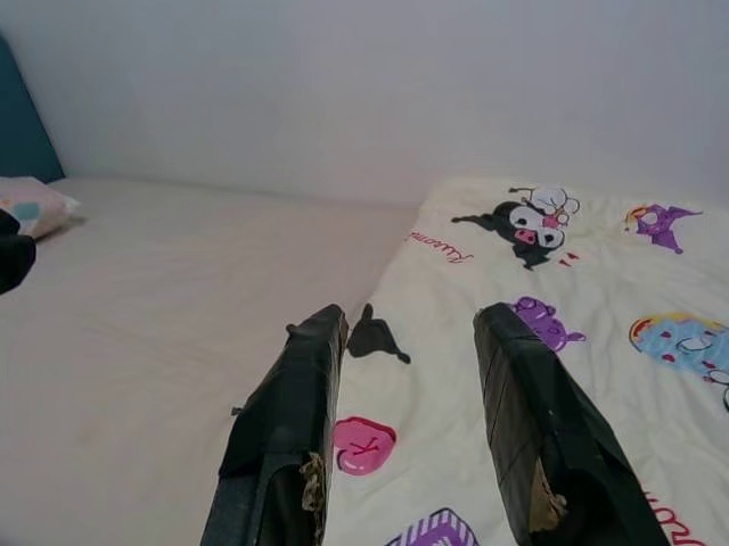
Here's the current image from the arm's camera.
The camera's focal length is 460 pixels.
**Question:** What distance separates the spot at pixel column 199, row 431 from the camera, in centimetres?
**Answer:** 59.0 centimetres.

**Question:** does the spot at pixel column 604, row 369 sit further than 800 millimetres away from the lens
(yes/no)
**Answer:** No.

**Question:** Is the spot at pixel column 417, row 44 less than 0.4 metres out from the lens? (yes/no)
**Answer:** No.

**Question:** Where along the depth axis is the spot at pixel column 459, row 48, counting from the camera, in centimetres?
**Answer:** 88.9 centimetres.

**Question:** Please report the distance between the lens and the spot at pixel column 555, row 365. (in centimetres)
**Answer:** 7.6 centimetres.

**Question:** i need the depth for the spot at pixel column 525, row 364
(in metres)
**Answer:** 0.077 metres.

